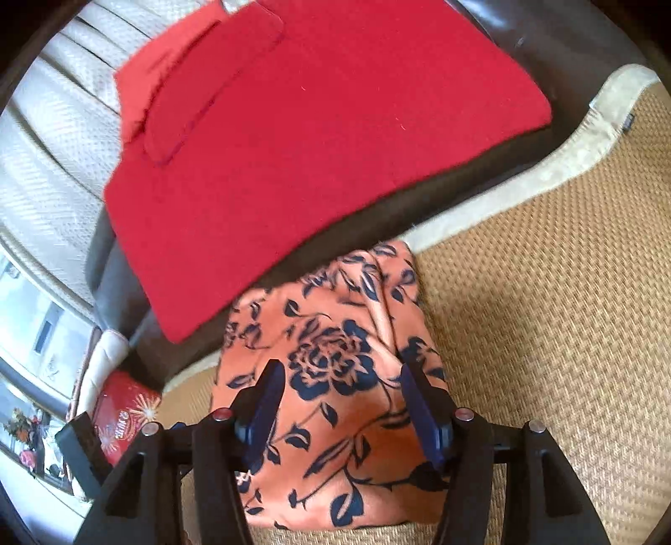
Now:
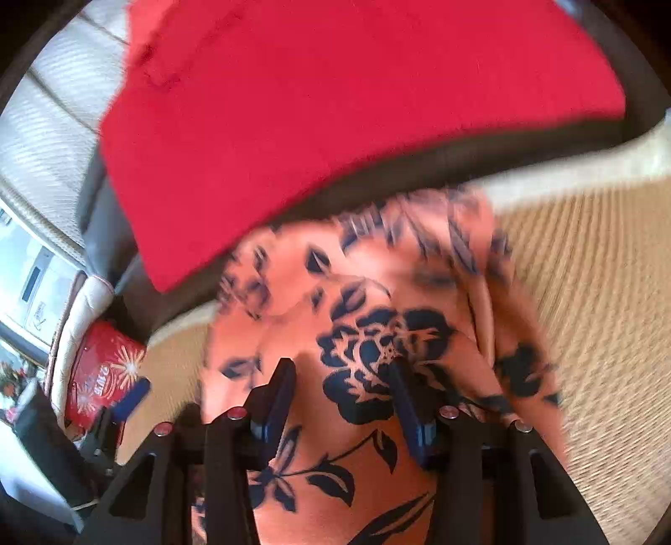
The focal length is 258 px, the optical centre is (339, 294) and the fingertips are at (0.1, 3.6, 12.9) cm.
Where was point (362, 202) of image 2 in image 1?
[317, 265]
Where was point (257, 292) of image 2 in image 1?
[252, 331]
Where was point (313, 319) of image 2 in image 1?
[287, 343]
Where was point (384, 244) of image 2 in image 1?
[329, 290]
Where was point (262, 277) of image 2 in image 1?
[255, 321]
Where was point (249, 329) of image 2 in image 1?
[247, 356]
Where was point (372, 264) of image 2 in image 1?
[322, 304]
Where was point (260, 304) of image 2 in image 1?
[254, 338]
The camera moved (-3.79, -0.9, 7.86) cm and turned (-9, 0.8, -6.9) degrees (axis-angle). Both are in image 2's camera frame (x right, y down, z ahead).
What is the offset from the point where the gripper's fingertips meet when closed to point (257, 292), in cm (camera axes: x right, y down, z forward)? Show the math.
In image 1: (252, 331)
Lens distortion: too large to triangulate
Estimated depth ≈ 16.6 cm
Right of the camera ≈ -5.5 cm
Down from the camera ≈ -0.1 cm
From the fingertips = (right, down, depth) - fingertips = (-5.5, -0.1, 16.6) - (0.1, 3.6, 12.9) = (-5.6, -3.7, 3.7) cm
Would closing now pinch that exact spot? no
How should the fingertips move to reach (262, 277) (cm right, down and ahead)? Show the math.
In image 1: (255, 321)
Lens distortion: too large to triangulate
Estimated depth ≈ 16.9 cm
Right of the camera ≈ -5.2 cm
Down from the camera ≈ -1.2 cm
From the fingertips = (right, down, depth) - fingertips = (-5.2, -1.2, 16.9) - (0.1, 3.6, 12.9) = (-5.3, -4.8, 4.0) cm
Would closing now pinch that exact spot? no
